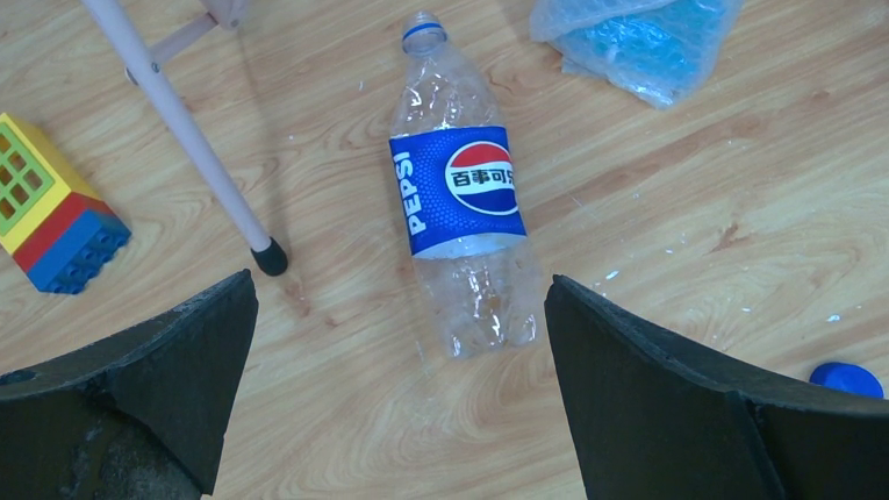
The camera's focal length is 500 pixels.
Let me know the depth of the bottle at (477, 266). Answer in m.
0.289 m.
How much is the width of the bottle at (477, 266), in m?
0.071 m.
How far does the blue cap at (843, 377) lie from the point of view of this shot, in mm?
275 mm.
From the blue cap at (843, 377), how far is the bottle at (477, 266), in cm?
21.1 cm.
